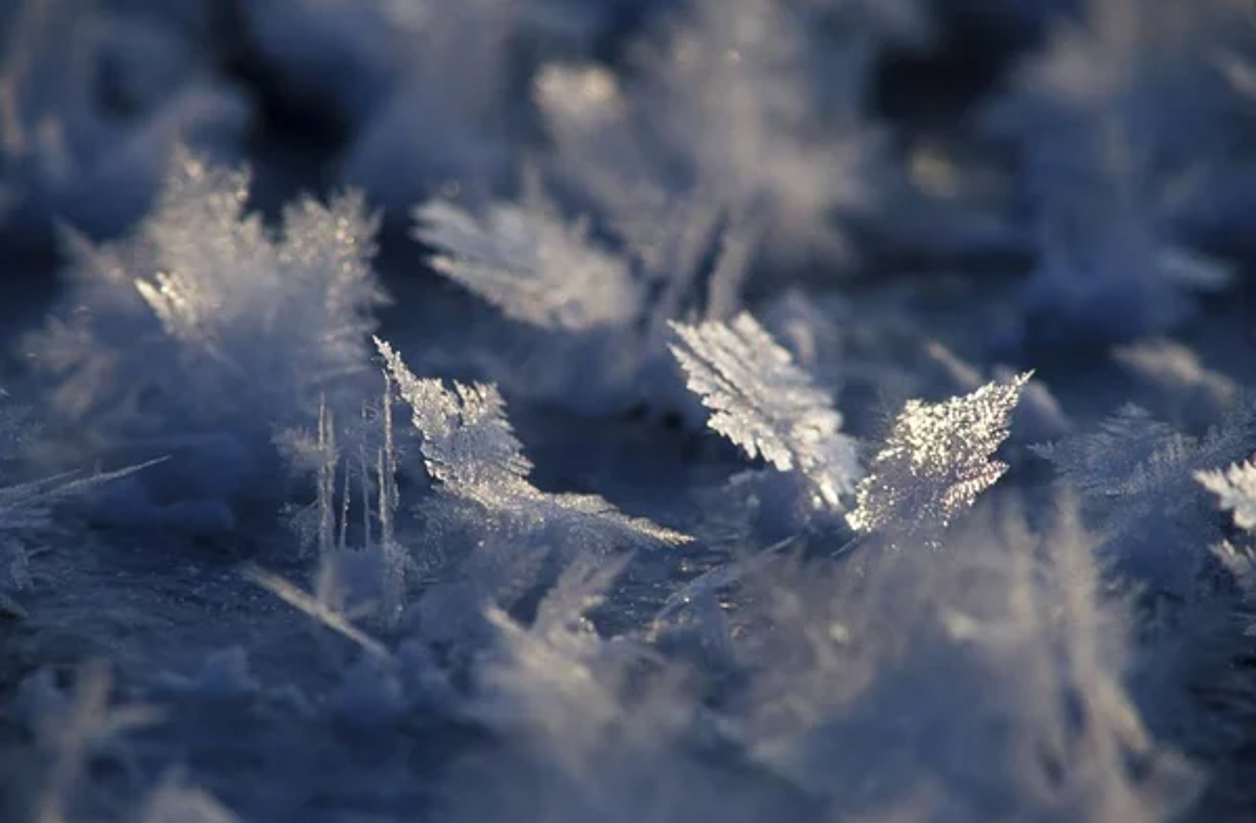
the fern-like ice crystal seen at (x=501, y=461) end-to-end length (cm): 1.7
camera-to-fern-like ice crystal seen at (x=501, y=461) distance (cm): 13.1
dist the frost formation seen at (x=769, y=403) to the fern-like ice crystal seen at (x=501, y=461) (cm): 1.4
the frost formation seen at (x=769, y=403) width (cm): 0.5
